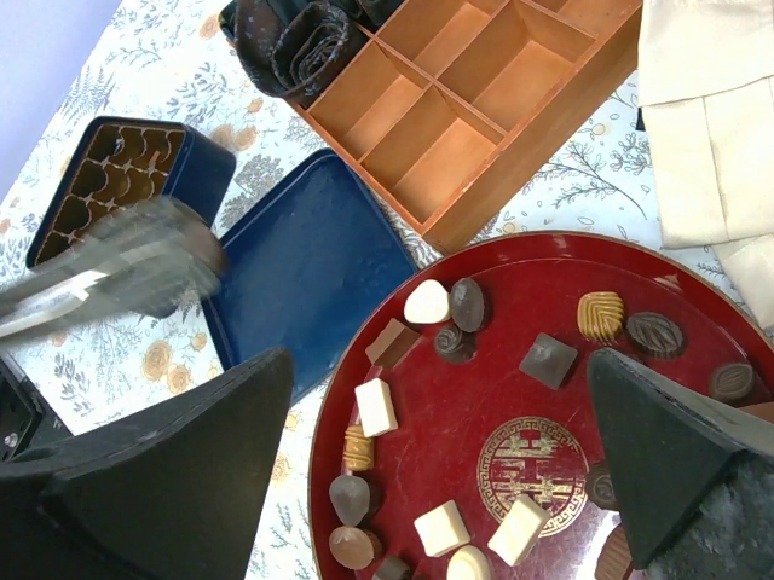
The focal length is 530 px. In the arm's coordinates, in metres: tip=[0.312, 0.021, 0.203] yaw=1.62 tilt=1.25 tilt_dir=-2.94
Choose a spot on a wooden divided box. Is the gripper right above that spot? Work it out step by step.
Wooden divided box: at (468, 90)
Going straight down, the gripper lands at: (577, 422)
Error right in the picture: about -0.058 m
Error up in the picture: about 0.254 m
Picture right, in the arm's axes = (cos(yaw), sin(yaw)) = (cos(1.62), sin(1.62)) = (-0.049, 0.999)
Picture up, in the arm's axes = (-sin(yaw), cos(yaw)) = (-0.999, -0.049)
Move = error right * picture right + error up * picture up = -0.058 * (-0.049, 0.999) + 0.254 * (-0.999, -0.049) = (-0.251, -0.070) m
Goal = tip + move = (0.312, 0.021) + (-0.251, -0.070) = (0.061, -0.049) m
Distance to move = sqrt((-0.251)^2 + (-0.070)^2) = 0.261 m
Lined up (within 0.02 m)? 0.261 >= 0.02, so no
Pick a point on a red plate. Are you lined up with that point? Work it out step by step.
Red plate: at (492, 440)
Going straight down, the gripper lands at: (577, 422)
Error right in the picture: about -0.055 m
Error up in the picture: about -0.009 m
Picture right, in the arm's axes = (cos(yaw), sin(yaw)) = (cos(1.62), sin(1.62)) = (-0.049, 0.999)
Picture up, in the arm's axes = (-sin(yaw), cos(yaw)) = (-0.999, -0.049)
Move = error right * picture right + error up * picture up = -0.055 * (-0.049, 0.999) + (-0.009) * (-0.999, -0.049) = (0.012, -0.055) m
Goal = tip + move = (0.312, 0.021) + (0.012, -0.055) = (0.324, -0.034) m
Distance to move = sqrt(0.012^2 + (-0.055)^2) = 0.056 m
Lined up (within 0.02 m)? 0.056 >= 0.02, so no
